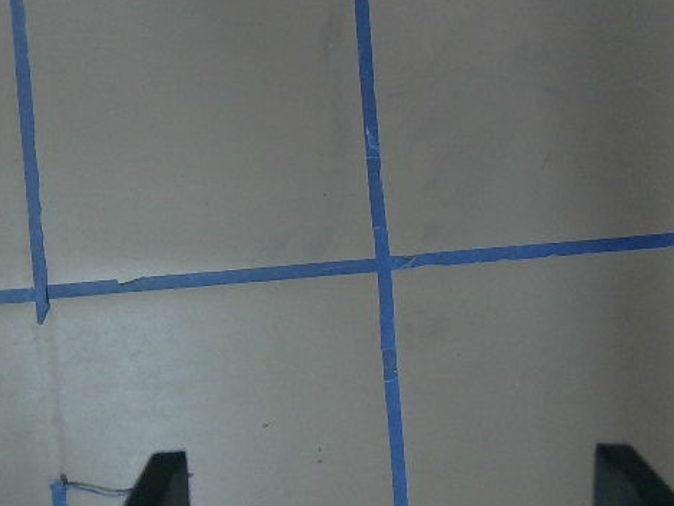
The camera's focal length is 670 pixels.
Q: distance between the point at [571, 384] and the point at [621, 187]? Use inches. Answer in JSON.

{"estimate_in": 5.8}

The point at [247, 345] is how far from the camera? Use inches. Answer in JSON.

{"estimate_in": 19.2}

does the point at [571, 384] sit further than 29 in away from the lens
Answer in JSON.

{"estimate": false}

